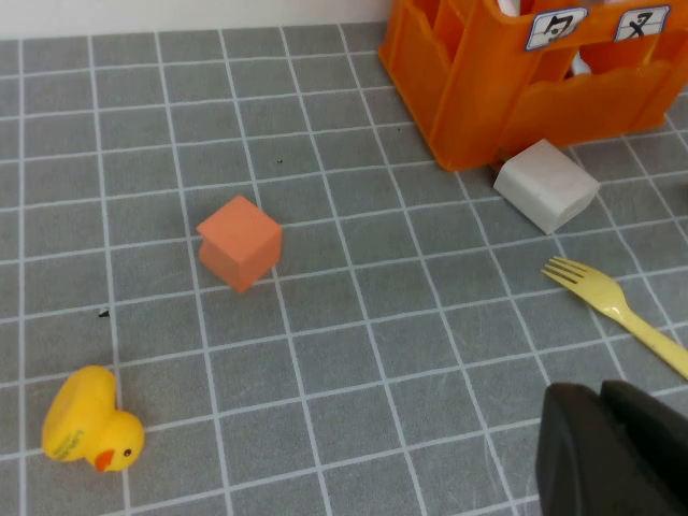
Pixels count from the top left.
Has the white block @ (547, 185) got more than 0.29 m of space between it and the camera? Answer yes or no. Yes.
The small yellow rubber duck @ (92, 420) — depth in m? 0.313
What's the depth to the spot at (455, 288) in m? 0.427
what is distance of the spot at (288, 366) to the camera
I need it in m. 0.382
Figure out whether the spot at (391, 283) or the spot at (655, 476) is nearer the camera. spot at (655, 476)
Please compute the straight-line distance between the spot at (455, 288) and the white block @ (547, 185). I need it in m. 0.098
Range to the spot at (575, 366) in m? 0.414
